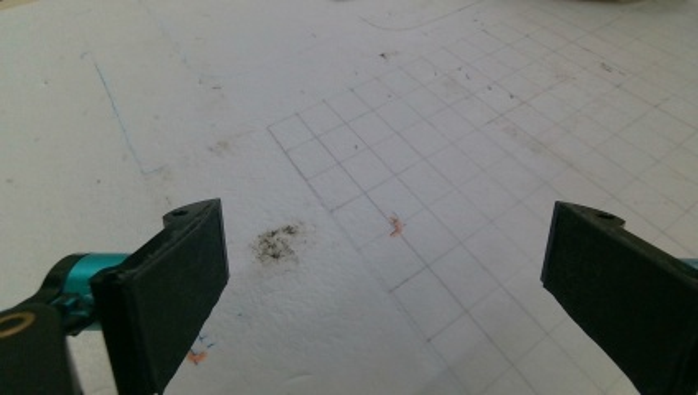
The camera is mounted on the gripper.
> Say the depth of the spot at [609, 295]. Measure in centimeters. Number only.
7.6
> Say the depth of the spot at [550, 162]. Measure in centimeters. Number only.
18.8
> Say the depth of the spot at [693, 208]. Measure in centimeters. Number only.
16.9
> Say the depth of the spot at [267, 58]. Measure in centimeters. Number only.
24.9
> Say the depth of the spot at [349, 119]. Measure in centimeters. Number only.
21.1
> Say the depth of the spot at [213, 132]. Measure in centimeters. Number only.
20.7
